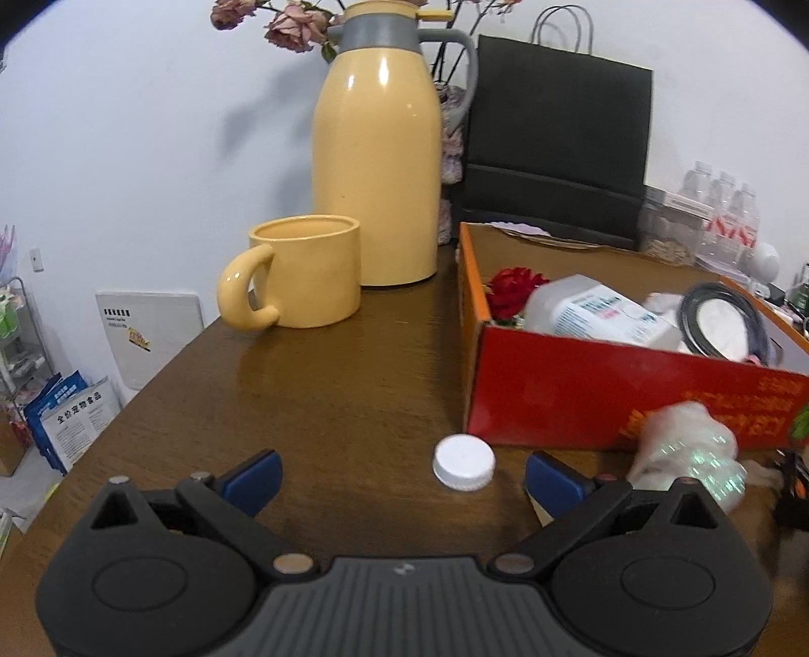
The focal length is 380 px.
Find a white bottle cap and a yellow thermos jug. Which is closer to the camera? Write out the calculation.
White bottle cap: at (464, 462), depth ~ 17.1 cm
Yellow thermos jug: at (376, 156), depth ~ 30.5 cm
Comparison: 17.1 < 30.5
Closer: white bottle cap
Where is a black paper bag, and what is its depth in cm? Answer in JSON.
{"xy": [556, 136], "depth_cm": 40.0}
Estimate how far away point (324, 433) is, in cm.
19.8
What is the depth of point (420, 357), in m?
0.266
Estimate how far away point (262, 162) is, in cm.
57.0
